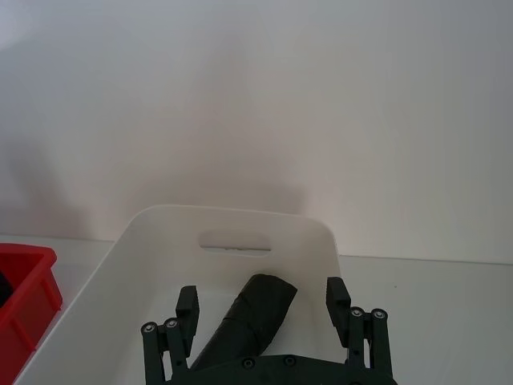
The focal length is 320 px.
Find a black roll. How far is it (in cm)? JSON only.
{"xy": [250, 325], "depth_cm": 28.7}
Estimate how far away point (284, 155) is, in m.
0.365
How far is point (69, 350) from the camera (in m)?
0.217
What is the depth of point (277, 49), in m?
0.302
